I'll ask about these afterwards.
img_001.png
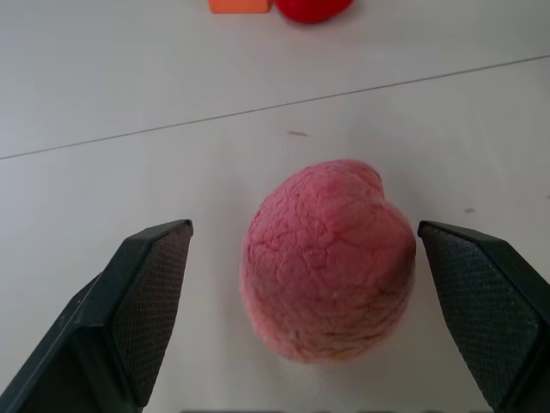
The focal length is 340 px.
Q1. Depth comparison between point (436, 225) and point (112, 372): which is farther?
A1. I think point (436, 225).

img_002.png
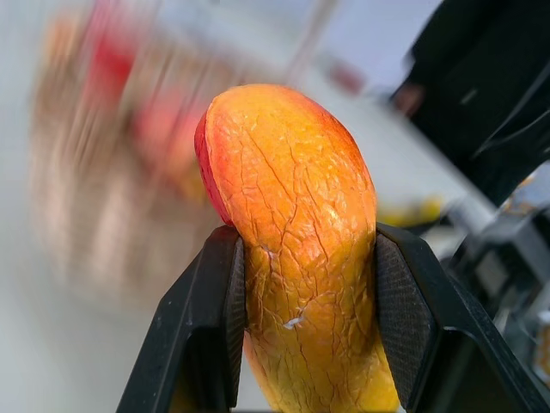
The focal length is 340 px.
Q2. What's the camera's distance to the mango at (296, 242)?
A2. Roughly 7.8 cm from the viewpoint.

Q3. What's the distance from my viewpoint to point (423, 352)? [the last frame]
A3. About 6.1 cm from the camera.

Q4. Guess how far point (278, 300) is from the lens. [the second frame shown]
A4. 7.8 cm from the camera.

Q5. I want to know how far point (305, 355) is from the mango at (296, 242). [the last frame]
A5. ~2.8 cm

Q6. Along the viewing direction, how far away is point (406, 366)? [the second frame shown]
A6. Its depth is about 6.7 cm.

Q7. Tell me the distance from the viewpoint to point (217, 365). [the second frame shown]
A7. Depth: 6.4 cm.

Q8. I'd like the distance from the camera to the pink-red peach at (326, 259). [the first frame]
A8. 8.8 cm from the camera.

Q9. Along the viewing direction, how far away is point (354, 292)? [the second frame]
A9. Approximately 8.1 cm.

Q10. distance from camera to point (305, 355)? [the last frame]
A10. Roughly 8.0 cm from the viewpoint.

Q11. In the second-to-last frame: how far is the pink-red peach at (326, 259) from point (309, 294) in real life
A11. My estimate is 1.0 cm.

